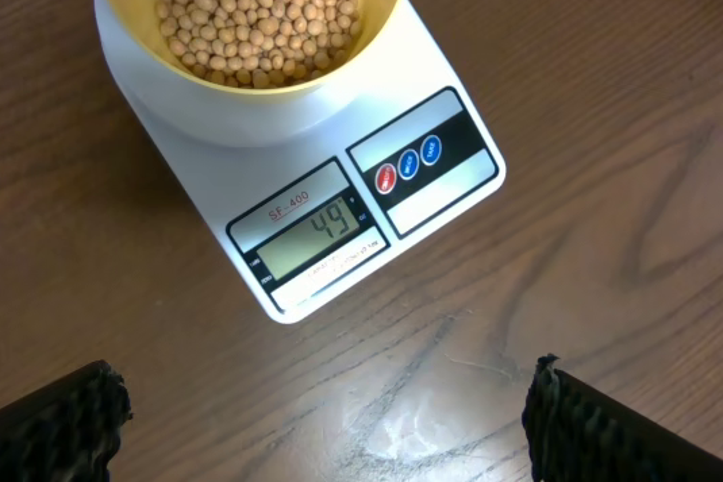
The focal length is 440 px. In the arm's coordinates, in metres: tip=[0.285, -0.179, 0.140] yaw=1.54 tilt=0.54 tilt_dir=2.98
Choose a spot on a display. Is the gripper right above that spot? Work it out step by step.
Display: pixel (330, 224)
Going straight down, the gripper lands at: (306, 320)
Gap right in the image ≈ 0.010 m
Gap up in the image ≈ 0.050 m
Image right, in the arm's axes = (cos(yaw), sin(yaw)) = (cos(1.54), sin(1.54)) = (0.031, 1.000)
Image up, in the arm's axes = (-sin(yaw), cos(yaw)) = (-1.000, 0.031)
Move = gap right * image right + gap up * image up = 0.010 * (0.031, 1.000) + 0.050 * (-1.000, 0.031) = (-0.050, 0.012) m
Goal = tip + move = (0.285, -0.179) + (-0.050, 0.012) = (0.235, -0.167) m
Length of the move = sqrt((-0.050)^2 + 0.012^2) = 0.051 m
Lined up (within 0.02 m)? 0.051 >= 0.02, so no
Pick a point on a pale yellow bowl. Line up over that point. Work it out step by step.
Pale yellow bowl: pixel (141, 20)
Going straight down, the gripper lands at: (306, 320)
Gap right in the image ≈ -0.070 m
Gap up in the image ≈ 0.126 m
Image right, in the arm's axes = (cos(yaw), sin(yaw)) = (cos(1.54), sin(1.54)) = (0.031, 1.000)
Image up, in the arm's axes = (-sin(yaw), cos(yaw)) = (-1.000, 0.031)
Move = gap right * image right + gap up * image up = -0.070 * (0.031, 1.000) + 0.126 * (-1.000, 0.031) = (-0.128, -0.066) m
Goal = tip + move = (0.285, -0.179) + (-0.128, -0.066) = (0.157, -0.245) m
Length of the move = sqrt((-0.128)^2 + (-0.066)^2) = 0.144 m
Already lined up (within 0.02 m)? 0.144 >= 0.02, so no
